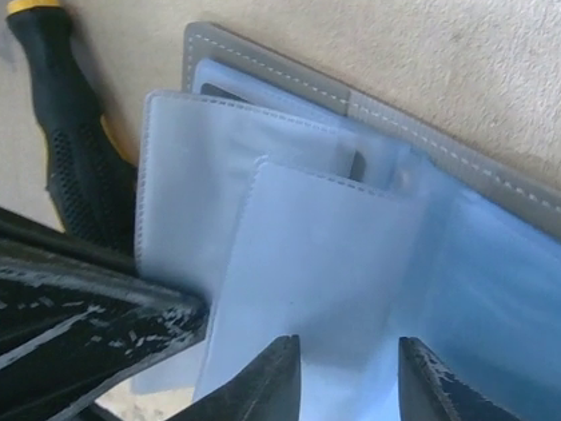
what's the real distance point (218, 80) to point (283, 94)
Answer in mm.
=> 22 millimetres.
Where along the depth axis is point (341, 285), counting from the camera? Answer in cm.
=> 14.5 centimetres.
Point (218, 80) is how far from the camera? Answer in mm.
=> 173 millimetres.
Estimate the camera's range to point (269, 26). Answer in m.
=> 0.164 metres.
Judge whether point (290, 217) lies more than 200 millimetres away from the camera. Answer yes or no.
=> No.
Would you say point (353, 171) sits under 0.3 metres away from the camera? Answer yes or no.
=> Yes.
